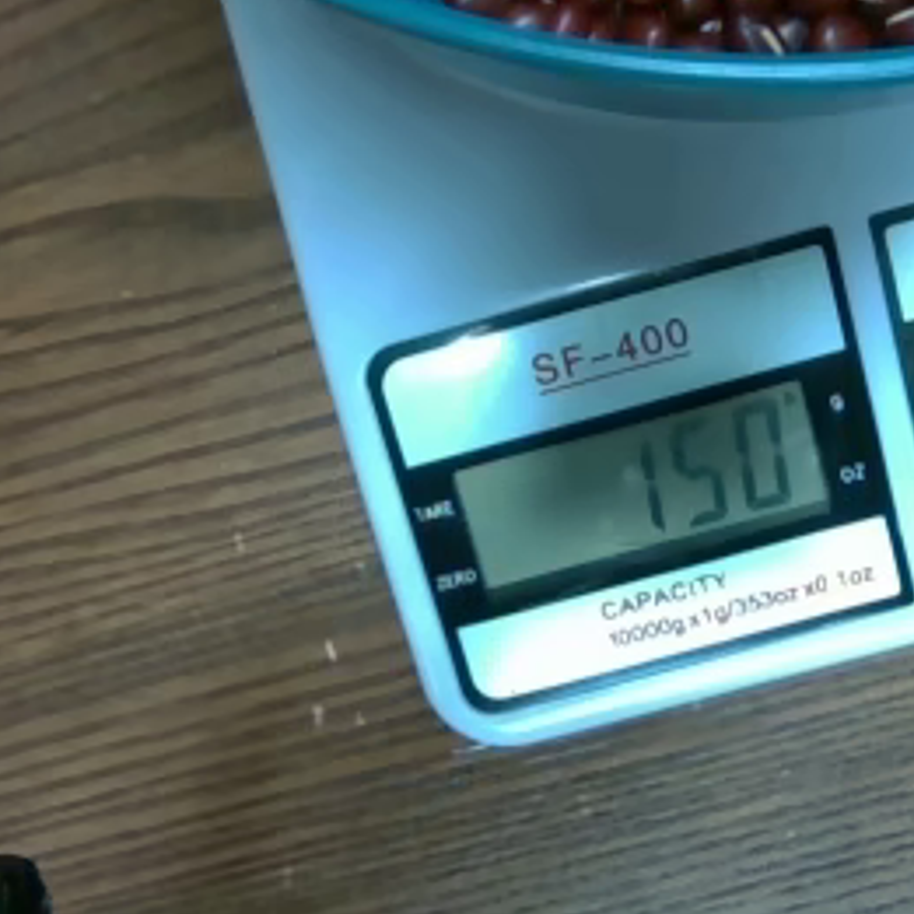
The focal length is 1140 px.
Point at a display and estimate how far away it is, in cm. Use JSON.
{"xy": [695, 474], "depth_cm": 16.4}
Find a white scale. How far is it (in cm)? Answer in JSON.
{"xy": [817, 386], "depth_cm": 16.2}
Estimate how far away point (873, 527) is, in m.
0.166
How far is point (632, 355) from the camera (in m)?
0.161
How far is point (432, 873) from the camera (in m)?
0.187
